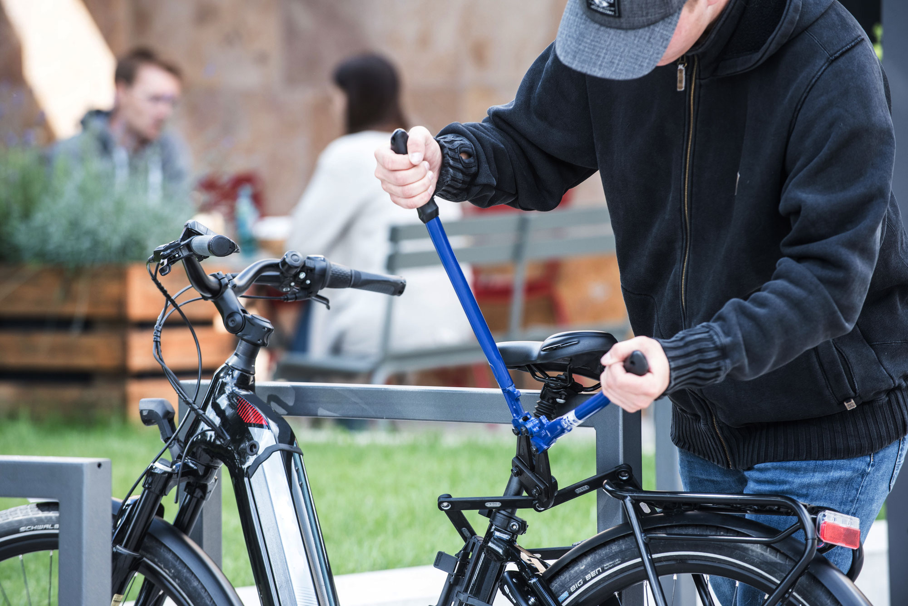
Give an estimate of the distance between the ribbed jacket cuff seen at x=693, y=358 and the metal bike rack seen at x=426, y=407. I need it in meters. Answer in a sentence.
My estimate is 0.84 meters.
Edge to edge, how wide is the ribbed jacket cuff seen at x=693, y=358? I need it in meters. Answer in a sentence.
I'd estimate 0.11 meters.
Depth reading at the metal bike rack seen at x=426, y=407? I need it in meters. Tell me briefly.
Looks like 2.90 meters.
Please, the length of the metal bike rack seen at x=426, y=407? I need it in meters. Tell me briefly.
Best guess, 0.89 meters.
